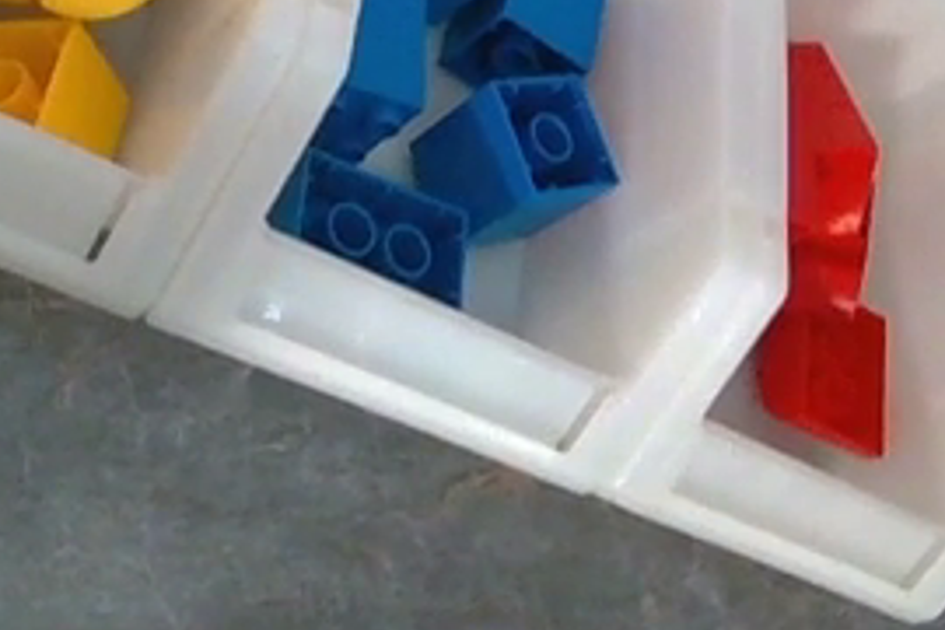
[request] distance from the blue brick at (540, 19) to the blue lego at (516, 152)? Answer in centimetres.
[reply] about 5.8 cm
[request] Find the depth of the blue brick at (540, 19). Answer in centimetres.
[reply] about 37.9 cm
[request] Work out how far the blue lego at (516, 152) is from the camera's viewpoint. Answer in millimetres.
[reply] about 337 mm
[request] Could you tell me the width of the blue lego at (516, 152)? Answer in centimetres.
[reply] about 4.7 cm
